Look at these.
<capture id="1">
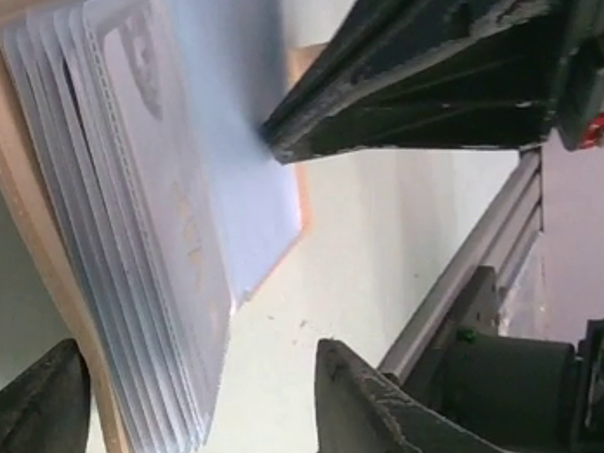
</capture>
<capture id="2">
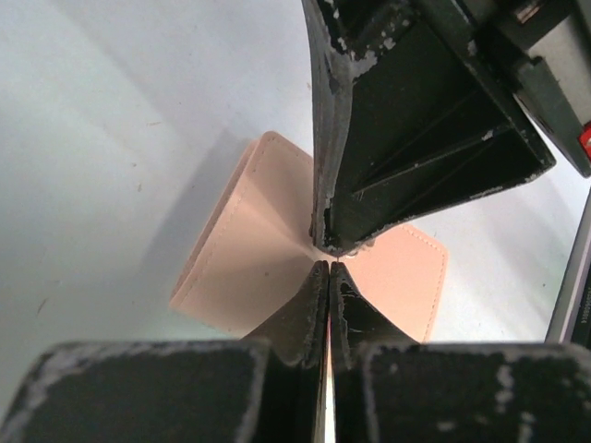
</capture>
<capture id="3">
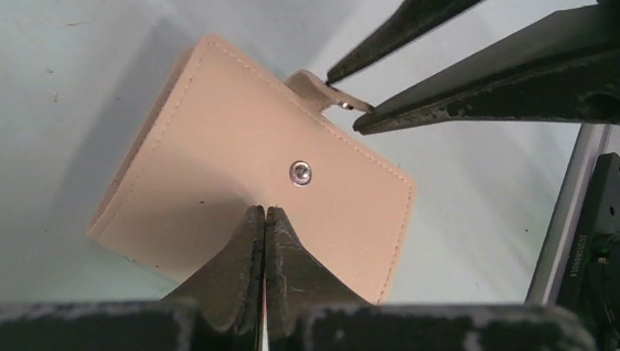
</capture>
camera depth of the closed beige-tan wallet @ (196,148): 14 centimeters
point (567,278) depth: 30 centimeters
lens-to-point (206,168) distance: 14 centimeters
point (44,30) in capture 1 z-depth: 12 centimeters
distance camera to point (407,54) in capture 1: 19 centimeters
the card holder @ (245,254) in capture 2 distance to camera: 14 centimeters
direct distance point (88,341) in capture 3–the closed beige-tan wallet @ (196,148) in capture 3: 11 centimeters
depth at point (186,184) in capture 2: 16 centimeters
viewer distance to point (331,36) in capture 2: 7 centimeters
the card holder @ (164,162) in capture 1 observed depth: 16 centimeters
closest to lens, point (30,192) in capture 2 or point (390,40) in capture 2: Point (390,40) in capture 2
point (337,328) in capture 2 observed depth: 8 centimeters
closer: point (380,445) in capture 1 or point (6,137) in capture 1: Point (380,445) in capture 1
